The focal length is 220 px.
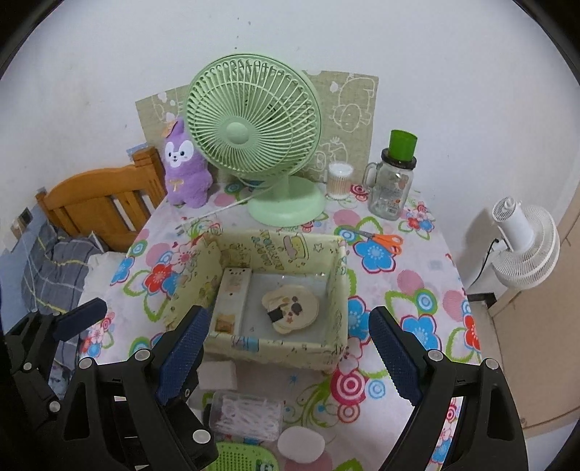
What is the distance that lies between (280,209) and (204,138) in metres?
0.22

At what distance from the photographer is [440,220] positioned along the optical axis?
1.985ft

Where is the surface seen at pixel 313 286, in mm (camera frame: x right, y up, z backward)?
(39, -59, -338)

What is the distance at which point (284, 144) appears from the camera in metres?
0.28

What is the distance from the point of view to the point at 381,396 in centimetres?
22.7

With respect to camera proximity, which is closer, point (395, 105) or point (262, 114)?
point (262, 114)

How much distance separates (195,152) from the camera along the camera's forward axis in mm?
439

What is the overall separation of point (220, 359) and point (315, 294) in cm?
16.9

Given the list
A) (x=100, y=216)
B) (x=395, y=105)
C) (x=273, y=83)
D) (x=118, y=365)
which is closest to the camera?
(x=118, y=365)

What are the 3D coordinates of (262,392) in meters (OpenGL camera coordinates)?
(-0.033, -0.187, -0.244)

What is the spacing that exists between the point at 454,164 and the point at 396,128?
0.21m

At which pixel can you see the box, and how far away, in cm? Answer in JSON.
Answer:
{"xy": [276, 344], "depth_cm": 19.6}

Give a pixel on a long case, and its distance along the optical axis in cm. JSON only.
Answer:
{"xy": [232, 301], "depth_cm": 30.7}

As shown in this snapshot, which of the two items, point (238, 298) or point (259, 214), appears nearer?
point (238, 298)

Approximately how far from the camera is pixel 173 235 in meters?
0.45

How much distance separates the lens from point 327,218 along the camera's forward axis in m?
0.46

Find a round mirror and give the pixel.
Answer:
(290, 308)

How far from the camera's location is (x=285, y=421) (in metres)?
0.22

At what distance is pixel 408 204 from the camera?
486 millimetres

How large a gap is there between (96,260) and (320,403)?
71.1 centimetres
